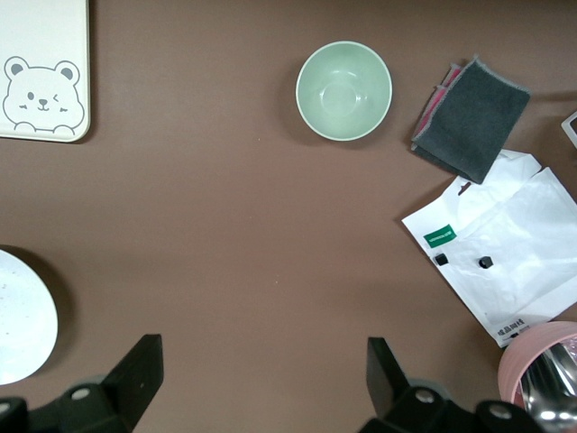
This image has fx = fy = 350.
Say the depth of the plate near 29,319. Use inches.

21.2 inches

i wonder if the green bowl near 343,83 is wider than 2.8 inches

Yes

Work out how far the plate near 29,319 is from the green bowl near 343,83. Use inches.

23.3 inches

